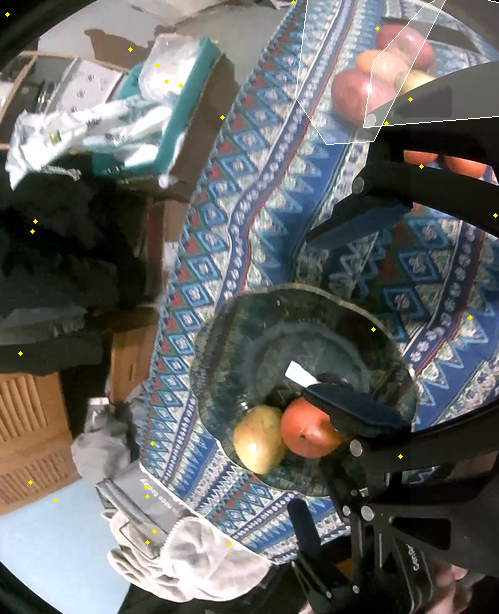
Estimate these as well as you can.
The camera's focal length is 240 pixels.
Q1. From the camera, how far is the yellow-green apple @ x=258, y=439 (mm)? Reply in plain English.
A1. Along the camera's viewing axis, the yellow-green apple @ x=258, y=439 is 226 mm out.

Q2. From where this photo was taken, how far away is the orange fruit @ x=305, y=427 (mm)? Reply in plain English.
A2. Seen from the camera, the orange fruit @ x=305, y=427 lies at a depth of 200 mm.

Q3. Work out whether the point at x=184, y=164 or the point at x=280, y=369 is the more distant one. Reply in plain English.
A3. Measured from the camera, the farther of the point at x=184, y=164 and the point at x=280, y=369 is the point at x=184, y=164.

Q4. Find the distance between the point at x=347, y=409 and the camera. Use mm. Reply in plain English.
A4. The camera sees the point at x=347, y=409 at a depth of 77 mm.

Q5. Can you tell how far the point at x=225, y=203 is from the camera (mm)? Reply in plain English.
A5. Seen from the camera, the point at x=225, y=203 lies at a depth of 226 mm.

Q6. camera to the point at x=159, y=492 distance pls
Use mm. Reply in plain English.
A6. From where the picture was taken, the point at x=159, y=492 is about 408 mm away.

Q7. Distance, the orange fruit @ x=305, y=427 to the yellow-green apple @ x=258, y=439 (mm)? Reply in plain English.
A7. The real-world distance between the orange fruit @ x=305, y=427 and the yellow-green apple @ x=258, y=439 is approximately 57 mm.

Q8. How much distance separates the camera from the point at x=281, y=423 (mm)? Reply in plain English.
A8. The distance from the camera to the point at x=281, y=423 is 224 mm.

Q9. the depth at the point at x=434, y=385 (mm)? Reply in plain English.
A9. Relative to the camera, the point at x=434, y=385 sits at a depth of 170 mm.

